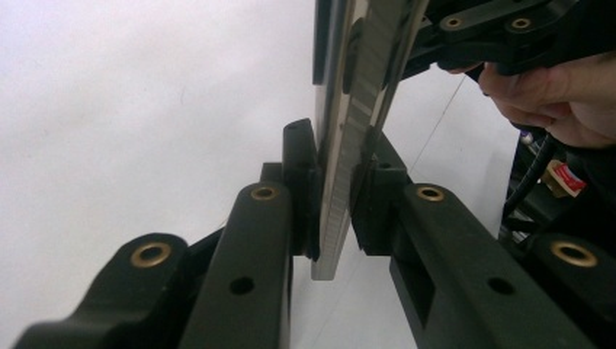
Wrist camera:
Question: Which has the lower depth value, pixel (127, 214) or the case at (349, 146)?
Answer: The case at (349, 146).

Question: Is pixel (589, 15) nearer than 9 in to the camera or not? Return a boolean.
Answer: True

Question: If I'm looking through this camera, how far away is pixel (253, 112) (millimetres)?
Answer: 269 mm.

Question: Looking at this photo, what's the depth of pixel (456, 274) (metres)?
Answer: 0.054 m.

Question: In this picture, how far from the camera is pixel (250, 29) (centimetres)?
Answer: 32.5 cm.

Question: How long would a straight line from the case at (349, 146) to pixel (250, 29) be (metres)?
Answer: 0.291 m.

